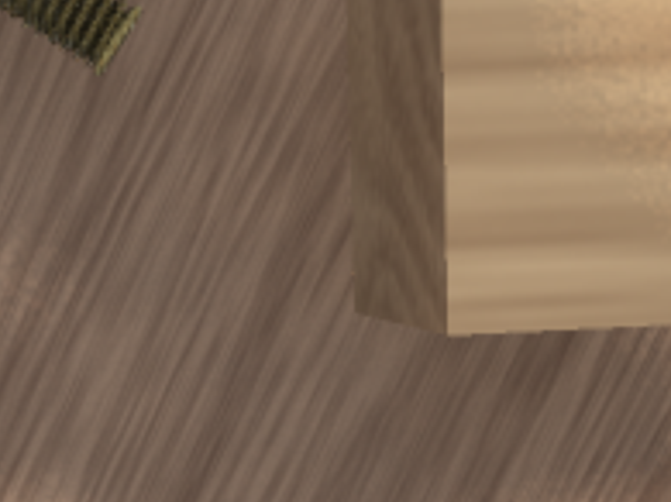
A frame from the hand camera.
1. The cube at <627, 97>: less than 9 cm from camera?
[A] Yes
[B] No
B
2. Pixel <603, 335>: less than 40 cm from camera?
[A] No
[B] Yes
B
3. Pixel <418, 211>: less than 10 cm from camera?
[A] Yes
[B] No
B
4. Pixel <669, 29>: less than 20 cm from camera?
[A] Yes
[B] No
A
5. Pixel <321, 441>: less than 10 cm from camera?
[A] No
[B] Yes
A
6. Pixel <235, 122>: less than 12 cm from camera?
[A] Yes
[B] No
B
